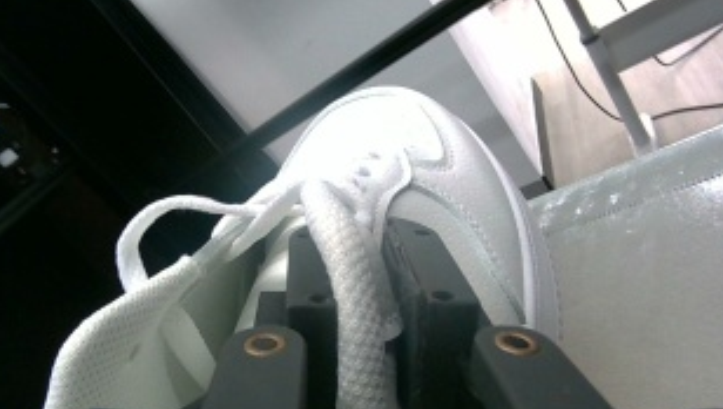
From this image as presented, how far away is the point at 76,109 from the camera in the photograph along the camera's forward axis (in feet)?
4.20

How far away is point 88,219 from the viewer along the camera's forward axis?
1.28 metres

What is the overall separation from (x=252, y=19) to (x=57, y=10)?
1.812 feet

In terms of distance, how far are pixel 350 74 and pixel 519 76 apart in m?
1.30

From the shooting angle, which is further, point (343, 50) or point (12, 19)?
point (343, 50)

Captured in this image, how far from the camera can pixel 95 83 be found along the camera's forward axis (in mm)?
1238

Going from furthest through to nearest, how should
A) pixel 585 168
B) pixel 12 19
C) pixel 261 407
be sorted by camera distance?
pixel 585 168 > pixel 12 19 > pixel 261 407

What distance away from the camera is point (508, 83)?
1.86 meters

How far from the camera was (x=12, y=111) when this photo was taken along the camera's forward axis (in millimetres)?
1208

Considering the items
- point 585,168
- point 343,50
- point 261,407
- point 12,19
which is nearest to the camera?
point 261,407

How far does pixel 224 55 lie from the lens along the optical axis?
1629mm

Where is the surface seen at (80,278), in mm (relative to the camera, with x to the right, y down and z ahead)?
(-705, 185, 1213)

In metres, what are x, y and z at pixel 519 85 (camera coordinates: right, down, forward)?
(0.592, -0.446, 2.013)

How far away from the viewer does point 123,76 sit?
1221mm

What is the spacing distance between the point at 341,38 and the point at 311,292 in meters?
1.53

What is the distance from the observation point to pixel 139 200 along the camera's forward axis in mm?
1342

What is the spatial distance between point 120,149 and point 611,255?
4.410 feet

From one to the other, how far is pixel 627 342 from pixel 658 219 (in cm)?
6.1

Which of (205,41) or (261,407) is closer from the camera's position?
(261,407)

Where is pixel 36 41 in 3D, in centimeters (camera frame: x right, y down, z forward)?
(-79.8, -40.2, 120.0)

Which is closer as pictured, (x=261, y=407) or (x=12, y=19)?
(x=261, y=407)

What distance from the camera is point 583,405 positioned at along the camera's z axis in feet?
0.20

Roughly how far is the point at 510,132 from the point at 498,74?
274mm
